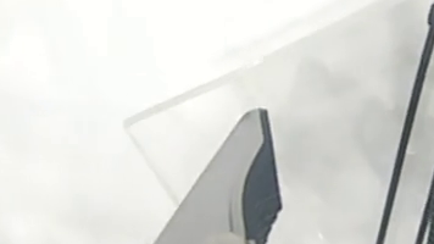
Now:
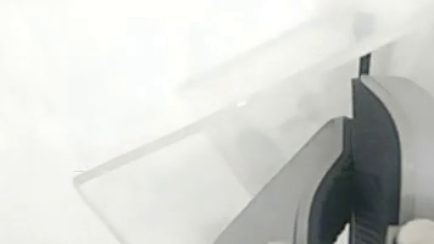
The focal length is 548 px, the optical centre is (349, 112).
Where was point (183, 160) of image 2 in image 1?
[217, 121]
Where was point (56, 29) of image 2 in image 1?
out of view
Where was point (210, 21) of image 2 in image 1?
out of view
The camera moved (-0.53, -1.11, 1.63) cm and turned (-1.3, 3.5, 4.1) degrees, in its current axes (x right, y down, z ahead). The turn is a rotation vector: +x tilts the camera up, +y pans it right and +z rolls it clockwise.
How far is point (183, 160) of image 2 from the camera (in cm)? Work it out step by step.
Match in image 1: (217, 121)
Lens distortion: small
Without the rotation = (217, 121) rotated by (1.3, -3.5, -4.1) degrees = (182, 119)
Shift in y = 119 - 160 = -41 px
Pixels from centre = 119 - 112 = 7 px
Depth = (focal length * move down - pixels from centre * move ahead) / shift = (548 * (-1.11) - 7 * 1.63) / (-41) = (-608.28 - 11.41) / (-41) = -619.69 / (-41) = 15.1 cm
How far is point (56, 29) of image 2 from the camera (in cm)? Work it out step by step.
Match in image 1: out of view, so can't triangulate
Depth by eye: about 14.7 cm
